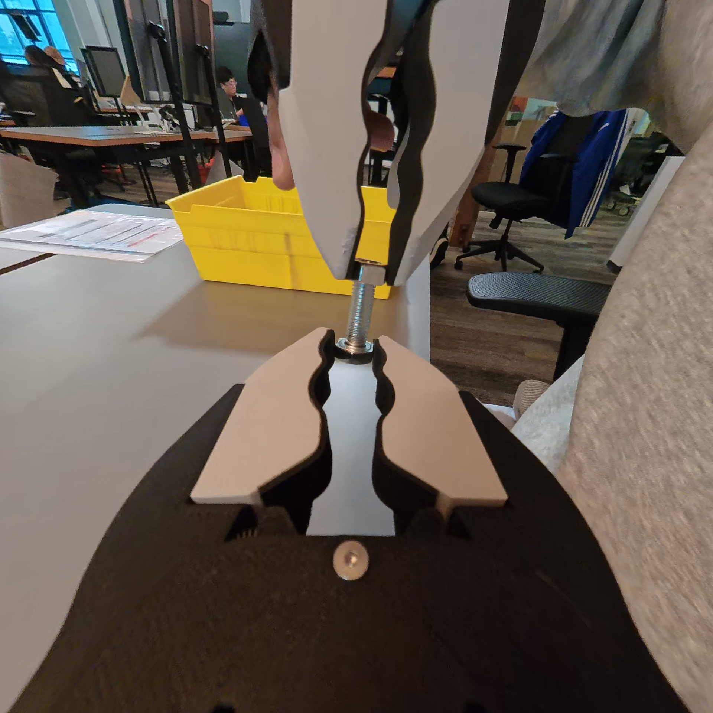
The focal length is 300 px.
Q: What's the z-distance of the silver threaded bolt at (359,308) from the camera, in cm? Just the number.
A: 12.2
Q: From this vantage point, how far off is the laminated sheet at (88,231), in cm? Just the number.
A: 55.4
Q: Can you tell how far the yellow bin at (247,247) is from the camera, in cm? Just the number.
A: 37.7
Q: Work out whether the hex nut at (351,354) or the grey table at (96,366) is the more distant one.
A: grey table
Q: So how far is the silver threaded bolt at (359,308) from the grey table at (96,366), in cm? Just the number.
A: 29.1
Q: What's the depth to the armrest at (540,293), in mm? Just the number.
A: 364
